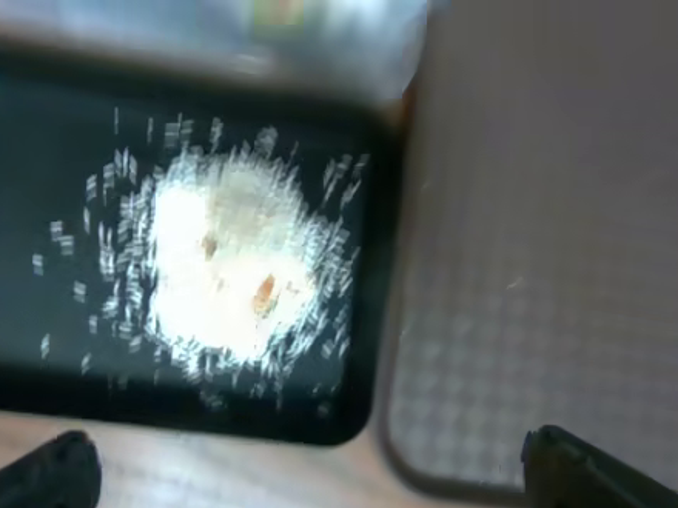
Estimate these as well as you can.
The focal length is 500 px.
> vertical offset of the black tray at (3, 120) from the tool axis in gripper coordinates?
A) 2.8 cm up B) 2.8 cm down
A)
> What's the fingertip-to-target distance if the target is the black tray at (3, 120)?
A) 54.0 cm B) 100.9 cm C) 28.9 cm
C)
